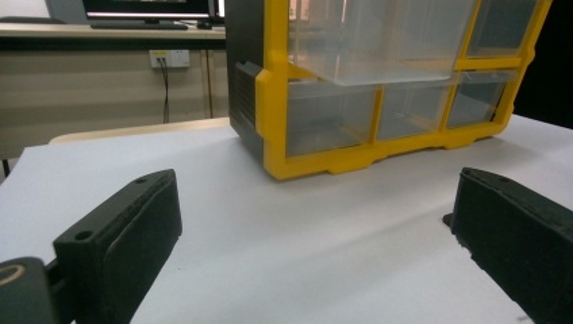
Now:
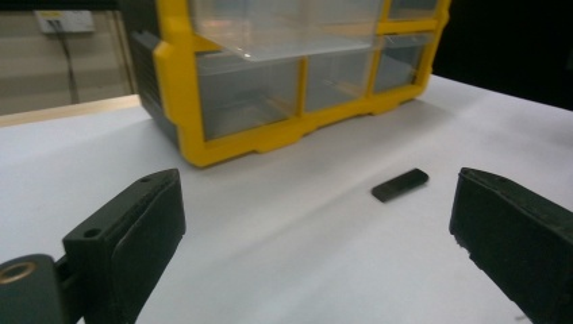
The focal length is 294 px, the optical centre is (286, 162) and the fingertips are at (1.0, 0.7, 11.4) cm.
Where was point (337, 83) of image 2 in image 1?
[409, 116]
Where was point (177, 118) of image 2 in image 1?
[266, 133]
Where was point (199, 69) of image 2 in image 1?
[289, 93]
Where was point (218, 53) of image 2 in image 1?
[306, 81]
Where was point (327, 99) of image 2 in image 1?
[399, 130]
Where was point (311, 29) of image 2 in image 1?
[391, 62]
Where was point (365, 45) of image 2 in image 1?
[444, 77]
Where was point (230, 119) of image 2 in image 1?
[306, 141]
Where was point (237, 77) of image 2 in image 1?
[314, 106]
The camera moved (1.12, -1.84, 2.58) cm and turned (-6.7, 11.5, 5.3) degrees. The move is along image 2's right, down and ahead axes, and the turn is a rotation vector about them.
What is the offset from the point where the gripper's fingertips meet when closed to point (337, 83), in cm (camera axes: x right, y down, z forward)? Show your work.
In image 1: (409, 116)
Lens distortion: small
Without the rotation = (409, 116) rotated by (6.7, -11.5, -5.3) degrees = (340, 75)
Disparity in y = 75 - 83 = -8 px, too small to triangulate
Estimated depth: about 35.6 cm
Right of the camera = (x - centre x) * depth / focal length = (337 - 286) * 35.6 / 294 = 6.2 cm
Down from the camera = (y - centre y) * depth / focal length = (83 - 162) * 35.6 / 294 = -9.6 cm
Offset = (right, down, depth) - fingertips = (6.2, -9.6, 35.6) - (1.0, 0.7, 11.4) = (5.2, -10.3, 24.2) cm
Would closing now pinch that exact spot? no
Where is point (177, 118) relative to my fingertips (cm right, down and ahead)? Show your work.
In image 1: (266, 133)
Lens distortion: small
Without the rotation = (266, 133) rotated by (6.7, -11.5, -5.3) degrees = (200, 101)
Disparity in x = 200 - 177 = 23 px
Pixels from centre = 200 - 286 = -86 px
Depth = (focal length * move right - pixels from centre * move ahead) / disparity = (294 * 1.12 - (-86) * 2.58) / 23 = (329.28 - (-221.88)) / 23 = 551.16 / 23 = 24.0 cm
Right of the camera = (x - centre x) * depth / focal length = (177 - 286) * 24.0 / 294 = -8.9 cm
Down from the camera = (y - centre y) * depth / focal length = (118 - 162) * 24.0 / 294 = -3.6 cm
Offset = (right, down, depth) - fingertips = (-8.9, -3.6, 24.0) - (1.0, 0.7, 11.4) = (-9.9, -4.3, 12.6) cm
Would closing now pinch that exact spot? no
